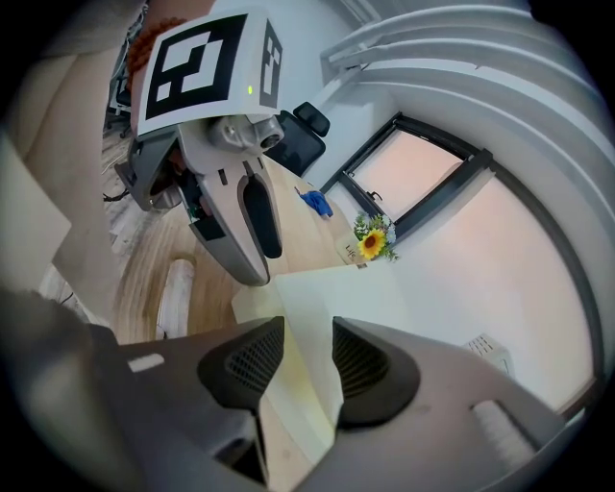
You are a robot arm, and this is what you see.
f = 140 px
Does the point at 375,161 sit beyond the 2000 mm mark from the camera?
No.

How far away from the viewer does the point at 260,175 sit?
The camera is 13 cm from the point at 260,175.

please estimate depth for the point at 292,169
124 cm, roughly.

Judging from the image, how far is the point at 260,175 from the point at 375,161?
approx 143 cm

